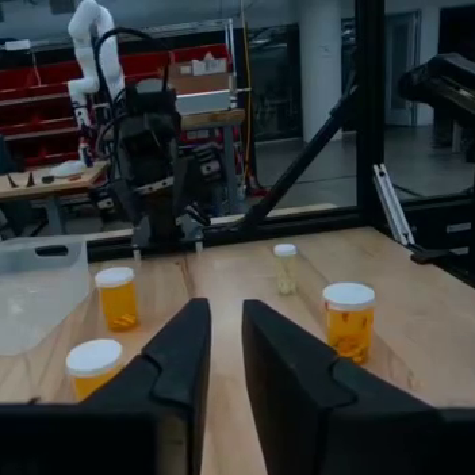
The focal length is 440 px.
**Question:** Right or left: which way to slide the gripper toward the white cap at (95, 357)? Tell me briefly.
**Answer:** That's left.

**Question:** How much reach is still needed along the approach axis to get level with the white cap at (95, 357) in cm? A rough figure will do. Tell me briefly.
**Answer:** Looks like 20 centimeters.

**Question:** In the camera's picture, would you move the gripper up or down to point at the white cap at (95, 357)? Tell me briefly.
**Answer:** Down from the camera's view.

